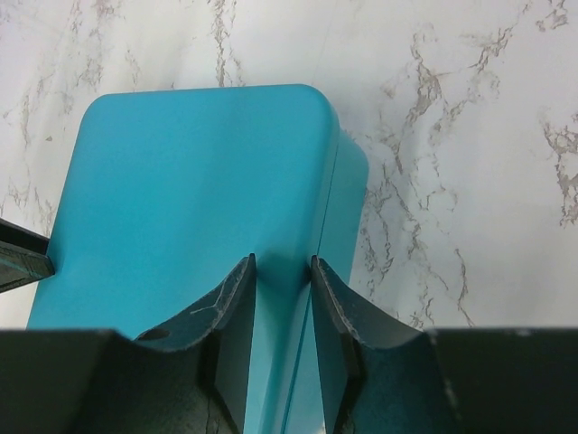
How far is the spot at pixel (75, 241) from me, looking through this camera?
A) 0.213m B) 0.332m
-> A)
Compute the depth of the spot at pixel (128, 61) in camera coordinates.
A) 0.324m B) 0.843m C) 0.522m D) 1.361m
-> A)
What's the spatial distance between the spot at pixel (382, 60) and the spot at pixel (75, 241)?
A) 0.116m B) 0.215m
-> B)
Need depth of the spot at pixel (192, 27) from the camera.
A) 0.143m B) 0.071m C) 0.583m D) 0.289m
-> D)
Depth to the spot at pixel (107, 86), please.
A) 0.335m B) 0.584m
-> A)
